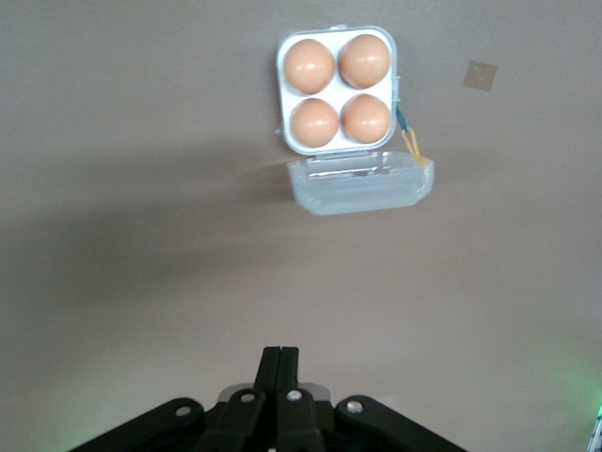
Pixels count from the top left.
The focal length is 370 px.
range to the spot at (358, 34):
300 millimetres.
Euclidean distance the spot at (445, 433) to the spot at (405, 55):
535 millimetres.
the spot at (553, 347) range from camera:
507 millimetres.
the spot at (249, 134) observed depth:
354 millimetres.
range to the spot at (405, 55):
341 millimetres.
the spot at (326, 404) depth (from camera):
121 millimetres.
